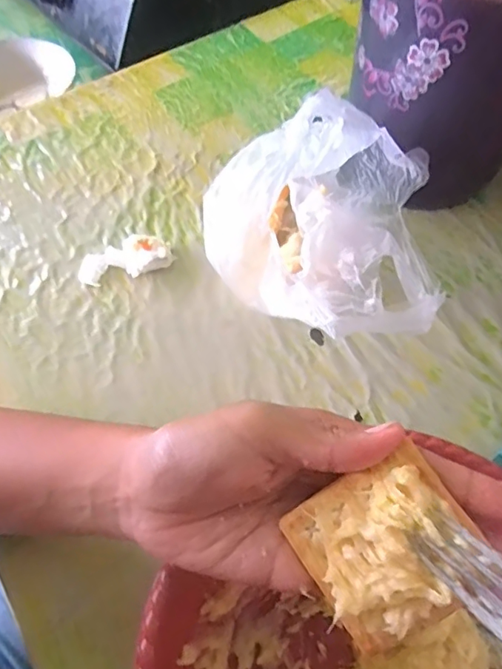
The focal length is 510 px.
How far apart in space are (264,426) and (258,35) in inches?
21.37

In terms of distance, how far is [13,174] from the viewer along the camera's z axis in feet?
1.566

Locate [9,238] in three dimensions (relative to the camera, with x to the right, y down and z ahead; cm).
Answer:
(-20.4, -8.1, 43.5)

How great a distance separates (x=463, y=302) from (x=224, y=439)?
27.2cm

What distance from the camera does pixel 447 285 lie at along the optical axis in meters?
0.403

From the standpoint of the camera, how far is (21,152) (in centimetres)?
49.4

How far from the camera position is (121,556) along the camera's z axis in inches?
11.96

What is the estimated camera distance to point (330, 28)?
1.953 ft

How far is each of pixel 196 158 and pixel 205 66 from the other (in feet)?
0.473

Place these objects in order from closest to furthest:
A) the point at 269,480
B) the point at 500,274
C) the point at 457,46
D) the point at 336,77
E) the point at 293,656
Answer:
the point at 269,480
the point at 293,656
the point at 457,46
the point at 500,274
the point at 336,77

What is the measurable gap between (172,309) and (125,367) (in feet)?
0.195

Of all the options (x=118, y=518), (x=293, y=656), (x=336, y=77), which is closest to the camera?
(x=118, y=518)

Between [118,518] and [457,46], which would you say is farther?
[457,46]

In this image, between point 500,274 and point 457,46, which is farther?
point 500,274

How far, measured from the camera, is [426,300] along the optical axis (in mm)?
333

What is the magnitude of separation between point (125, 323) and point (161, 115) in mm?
247

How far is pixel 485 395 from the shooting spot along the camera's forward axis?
357 mm

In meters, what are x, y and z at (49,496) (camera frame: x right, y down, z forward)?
(-0.095, 0.076, 0.241)

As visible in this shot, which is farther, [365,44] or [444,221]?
[444,221]

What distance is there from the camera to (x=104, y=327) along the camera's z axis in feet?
1.265

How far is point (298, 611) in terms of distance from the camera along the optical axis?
28.8 cm

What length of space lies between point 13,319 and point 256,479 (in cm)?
27.3

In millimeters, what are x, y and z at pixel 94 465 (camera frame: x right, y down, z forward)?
(-71, 59, 233)
